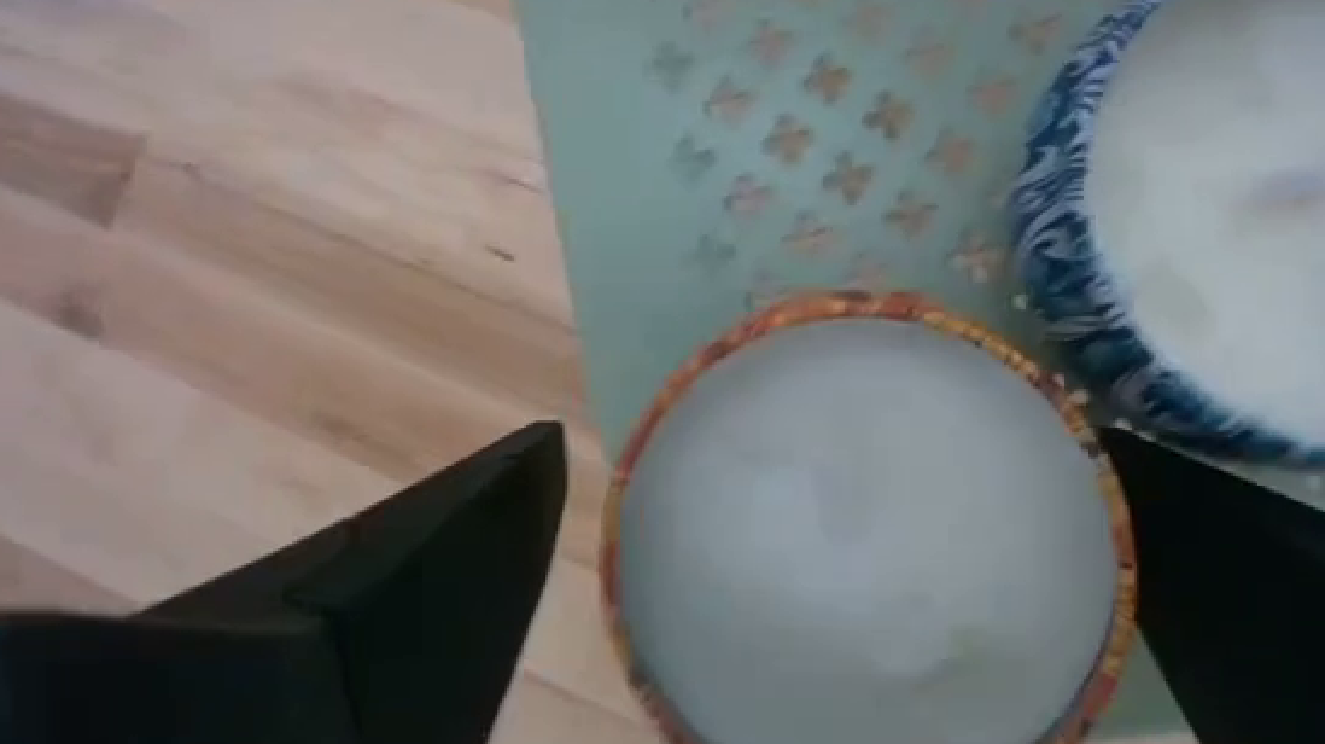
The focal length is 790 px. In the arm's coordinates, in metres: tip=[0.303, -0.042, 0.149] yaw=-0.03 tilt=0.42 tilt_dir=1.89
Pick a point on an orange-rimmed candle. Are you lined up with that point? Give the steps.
Orange-rimmed candle: pixel (865, 527)
Spot straight below the gripper: (832, 458)
Error right in the image: about 0.004 m
Error up in the image: about -0.009 m
Image right, in the arm's axes = (cos(yaw), sin(yaw)) = (cos(-0.03), sin(-0.03)) = (1.000, -0.030)
Image up, in the arm's axes = (-sin(yaw), cos(yaw)) = (0.030, 1.000)
Move = error right * image right + error up * image up = 0.004 * (1.000, -0.030) + (-0.009) * (0.030, 1.000) = (0.004, -0.009) m
New position = tip + move = (0.303, -0.042) + (0.004, -0.009) = (0.307, -0.051) m
Length of the move = sqrt(0.004^2 + (-0.009)^2) = 0.010 m
Lined up (within 0.02 m)? 0.010 < 0.02, so yes
